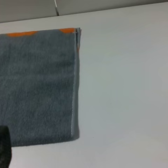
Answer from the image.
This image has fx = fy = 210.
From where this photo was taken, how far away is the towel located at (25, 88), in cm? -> 46.6 centimetres
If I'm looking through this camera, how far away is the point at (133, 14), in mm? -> 600 millimetres
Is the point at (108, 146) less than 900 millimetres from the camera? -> yep
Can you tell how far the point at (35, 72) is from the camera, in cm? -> 49.1 centimetres
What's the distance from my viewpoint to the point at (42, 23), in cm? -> 61.5 centimetres
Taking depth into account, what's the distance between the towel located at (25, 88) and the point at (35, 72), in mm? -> 46 millimetres
